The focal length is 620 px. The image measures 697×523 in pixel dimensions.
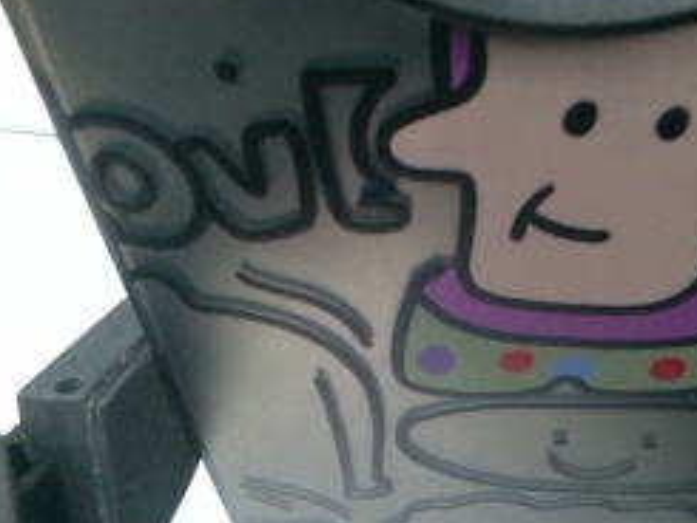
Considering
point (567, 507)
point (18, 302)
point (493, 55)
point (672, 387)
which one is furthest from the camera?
point (18, 302)

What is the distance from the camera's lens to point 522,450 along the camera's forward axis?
70mm

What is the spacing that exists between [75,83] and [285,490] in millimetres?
59

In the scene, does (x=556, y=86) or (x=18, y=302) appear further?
(x=18, y=302)

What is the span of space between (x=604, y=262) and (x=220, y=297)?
0.111 feet

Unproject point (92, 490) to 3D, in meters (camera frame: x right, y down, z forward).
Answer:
(-0.026, 0.023, 0.065)

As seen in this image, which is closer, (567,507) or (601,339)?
(601,339)

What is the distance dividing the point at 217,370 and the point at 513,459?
1.40 inches

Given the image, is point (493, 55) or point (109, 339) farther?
point (109, 339)

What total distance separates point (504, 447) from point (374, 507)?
24 mm

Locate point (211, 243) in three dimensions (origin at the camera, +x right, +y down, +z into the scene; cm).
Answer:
(-1.1, -0.2, 5.3)

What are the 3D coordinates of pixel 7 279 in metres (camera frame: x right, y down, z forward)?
(-0.118, 0.006, 0.226)

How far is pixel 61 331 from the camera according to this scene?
0.213 meters

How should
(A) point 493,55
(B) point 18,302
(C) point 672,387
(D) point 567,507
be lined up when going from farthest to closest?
(B) point 18,302, (D) point 567,507, (C) point 672,387, (A) point 493,55

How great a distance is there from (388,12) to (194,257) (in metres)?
0.028

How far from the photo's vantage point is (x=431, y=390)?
63mm

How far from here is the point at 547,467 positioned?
0.236ft

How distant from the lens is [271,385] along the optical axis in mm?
66

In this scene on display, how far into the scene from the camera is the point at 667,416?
2.43 inches

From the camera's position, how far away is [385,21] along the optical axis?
36mm

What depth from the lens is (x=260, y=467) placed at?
0.080m

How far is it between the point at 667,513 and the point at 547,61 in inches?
2.65

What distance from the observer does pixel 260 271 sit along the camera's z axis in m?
0.054
